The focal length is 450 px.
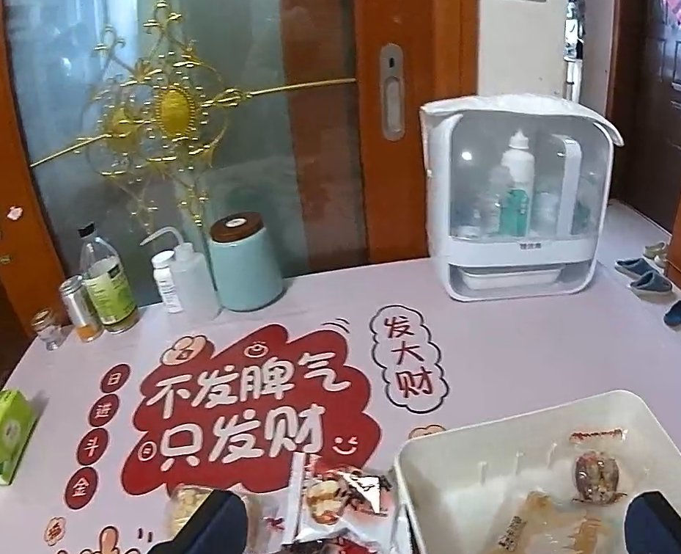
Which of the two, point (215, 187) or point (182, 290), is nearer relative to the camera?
point (182, 290)

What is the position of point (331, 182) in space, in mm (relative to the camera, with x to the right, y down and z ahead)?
(-19, -163, 768)

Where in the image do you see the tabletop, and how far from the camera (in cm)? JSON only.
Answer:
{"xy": [544, 338], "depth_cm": 56.3}

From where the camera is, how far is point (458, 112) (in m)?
0.543

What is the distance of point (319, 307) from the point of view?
27.43 inches

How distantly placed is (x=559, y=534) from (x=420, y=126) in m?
0.612

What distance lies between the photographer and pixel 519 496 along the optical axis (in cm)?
36.4

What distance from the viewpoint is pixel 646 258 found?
6.896ft

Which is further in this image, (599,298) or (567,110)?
(599,298)

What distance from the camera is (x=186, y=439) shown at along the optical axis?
49.7 centimetres

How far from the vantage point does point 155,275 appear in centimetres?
72.5

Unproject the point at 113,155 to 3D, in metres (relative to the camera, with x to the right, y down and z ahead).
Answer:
(-0.399, -0.224, 0.697)

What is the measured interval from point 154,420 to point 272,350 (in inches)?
7.53

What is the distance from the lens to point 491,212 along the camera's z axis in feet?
1.982

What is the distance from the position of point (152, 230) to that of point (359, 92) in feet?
1.397

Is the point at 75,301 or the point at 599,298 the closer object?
the point at 599,298

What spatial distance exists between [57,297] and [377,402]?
677mm

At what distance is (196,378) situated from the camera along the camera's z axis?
1.943 feet
